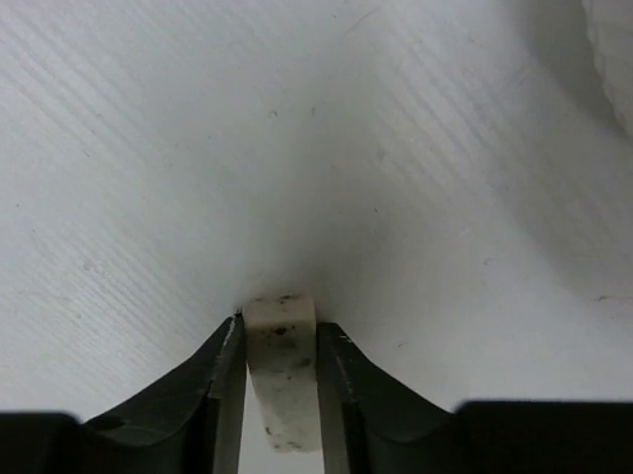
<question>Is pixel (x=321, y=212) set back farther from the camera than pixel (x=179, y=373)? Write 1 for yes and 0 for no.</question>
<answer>1</answer>
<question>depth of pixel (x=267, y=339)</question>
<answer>The camera is 13.6cm from pixel (x=267, y=339).</answer>
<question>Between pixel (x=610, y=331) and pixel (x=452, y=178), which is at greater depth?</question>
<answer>Probably pixel (x=610, y=331).</answer>
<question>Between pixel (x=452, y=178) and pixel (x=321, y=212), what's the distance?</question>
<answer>It's about 3.3cm.</answer>
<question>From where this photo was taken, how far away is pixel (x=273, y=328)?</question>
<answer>Pixel (x=273, y=328) sits about 13.5cm away.</answer>
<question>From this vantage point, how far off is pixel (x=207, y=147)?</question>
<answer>About 12.0cm.</answer>
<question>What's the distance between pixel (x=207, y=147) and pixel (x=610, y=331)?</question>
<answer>It's about 12.6cm.</answer>
